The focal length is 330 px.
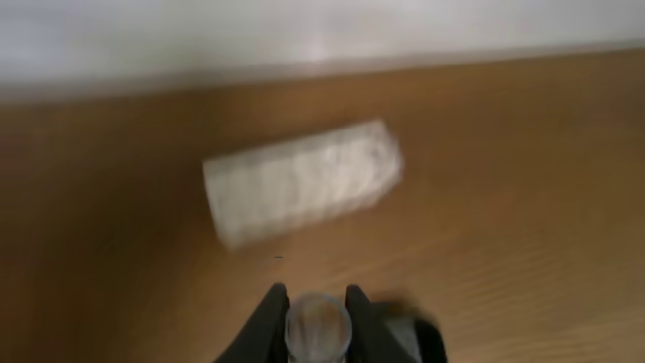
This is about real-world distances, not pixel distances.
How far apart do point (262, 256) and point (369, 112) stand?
22.8cm

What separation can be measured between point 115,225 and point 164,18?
0.226m

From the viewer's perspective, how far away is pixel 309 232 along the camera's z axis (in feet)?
1.215

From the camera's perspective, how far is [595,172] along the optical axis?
0.443 meters

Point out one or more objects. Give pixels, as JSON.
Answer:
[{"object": "clear test tube", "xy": [319, 331]}]

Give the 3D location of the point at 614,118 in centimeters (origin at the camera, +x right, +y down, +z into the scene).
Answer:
(44.0, -9.5, 47.8)

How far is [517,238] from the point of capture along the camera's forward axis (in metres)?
0.397

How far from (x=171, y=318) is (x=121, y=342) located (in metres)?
0.049

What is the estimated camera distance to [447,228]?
0.391 meters

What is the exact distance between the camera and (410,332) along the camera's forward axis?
339 mm

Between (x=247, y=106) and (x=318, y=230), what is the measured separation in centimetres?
17.9

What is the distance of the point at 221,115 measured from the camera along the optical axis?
15.86 inches

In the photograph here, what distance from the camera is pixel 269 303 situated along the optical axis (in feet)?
0.272

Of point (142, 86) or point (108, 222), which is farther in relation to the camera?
point (142, 86)

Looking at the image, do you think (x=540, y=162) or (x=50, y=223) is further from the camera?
(x=540, y=162)

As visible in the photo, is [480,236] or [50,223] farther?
[480,236]

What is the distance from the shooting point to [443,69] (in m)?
0.469

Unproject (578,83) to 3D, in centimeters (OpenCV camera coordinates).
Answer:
(40.0, -15.2, 49.3)
